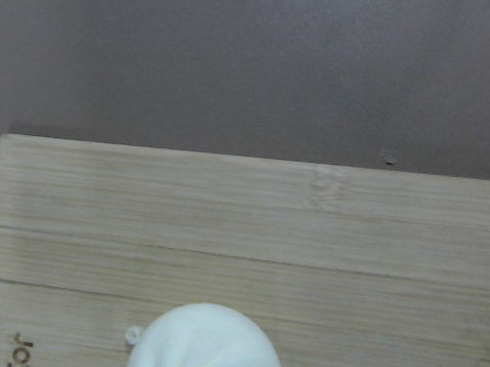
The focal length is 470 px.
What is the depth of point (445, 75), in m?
0.206
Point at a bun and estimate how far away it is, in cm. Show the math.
Pixel: (203, 362)
Edge pixels: (130, 355), (278, 355)
Size in the image = 278 − 130 = 148 px
Real size ≈ 5.4 cm
Depth = focal length × real size ÷ size in the image = 470 × 5.4 ÷ 148 = 17.1 cm
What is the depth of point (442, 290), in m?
0.184
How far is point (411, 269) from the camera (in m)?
0.185
